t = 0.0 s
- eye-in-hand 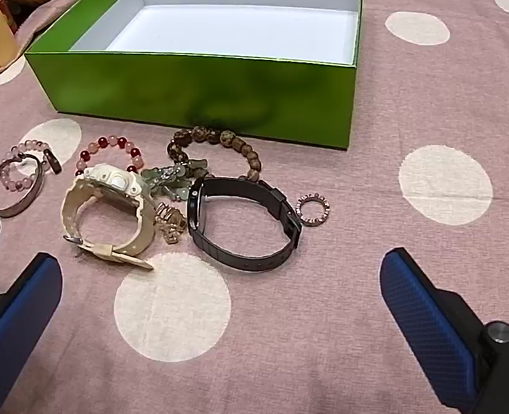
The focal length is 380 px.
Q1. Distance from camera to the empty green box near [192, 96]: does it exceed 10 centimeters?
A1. yes

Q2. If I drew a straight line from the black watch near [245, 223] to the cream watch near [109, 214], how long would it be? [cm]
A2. 9.8 centimeters

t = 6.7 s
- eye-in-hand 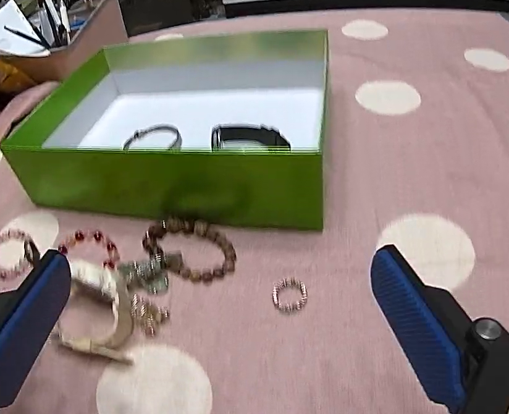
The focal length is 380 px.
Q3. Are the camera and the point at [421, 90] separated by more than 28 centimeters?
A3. yes

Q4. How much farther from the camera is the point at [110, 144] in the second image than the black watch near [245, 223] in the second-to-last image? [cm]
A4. 13.9 centimeters

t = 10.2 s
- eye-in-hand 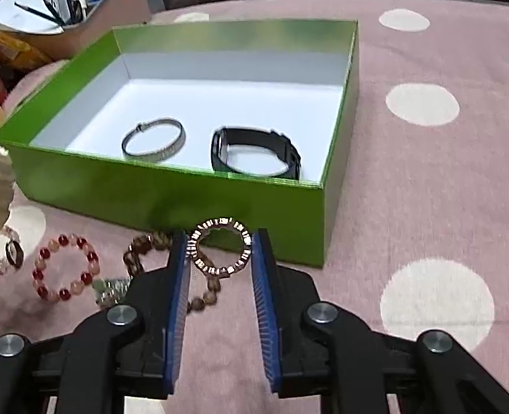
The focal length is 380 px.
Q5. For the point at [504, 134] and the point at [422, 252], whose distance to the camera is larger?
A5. the point at [504, 134]

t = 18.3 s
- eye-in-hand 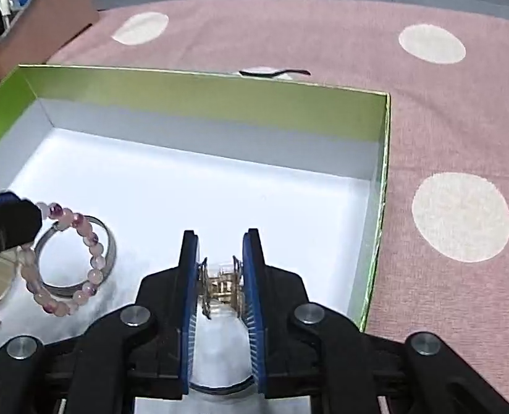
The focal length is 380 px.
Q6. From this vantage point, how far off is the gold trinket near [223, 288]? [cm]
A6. 13.0 centimeters

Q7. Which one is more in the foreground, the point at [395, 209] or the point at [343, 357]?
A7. the point at [343, 357]

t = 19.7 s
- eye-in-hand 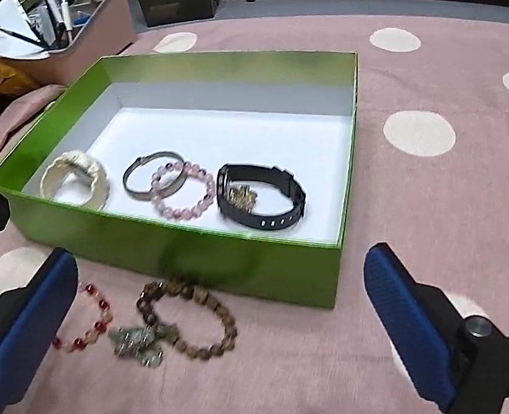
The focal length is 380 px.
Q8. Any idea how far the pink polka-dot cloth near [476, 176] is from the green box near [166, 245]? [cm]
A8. 25.9 centimeters

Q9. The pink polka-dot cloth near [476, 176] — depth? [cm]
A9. 29.2 centimeters

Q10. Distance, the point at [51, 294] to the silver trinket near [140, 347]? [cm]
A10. 15.1 centimeters

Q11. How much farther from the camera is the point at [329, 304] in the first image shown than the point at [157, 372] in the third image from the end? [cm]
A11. 14.4 centimeters

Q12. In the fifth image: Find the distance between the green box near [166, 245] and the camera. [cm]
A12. 22.5 centimeters

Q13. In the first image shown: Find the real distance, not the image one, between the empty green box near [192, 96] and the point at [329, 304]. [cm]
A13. 16.8 centimeters

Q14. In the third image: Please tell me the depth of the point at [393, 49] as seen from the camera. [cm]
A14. 39.4 centimeters

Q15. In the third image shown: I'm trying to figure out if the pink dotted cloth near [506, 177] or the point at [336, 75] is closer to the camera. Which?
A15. the pink dotted cloth near [506, 177]

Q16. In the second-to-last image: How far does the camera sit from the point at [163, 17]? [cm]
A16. 39.6 centimeters

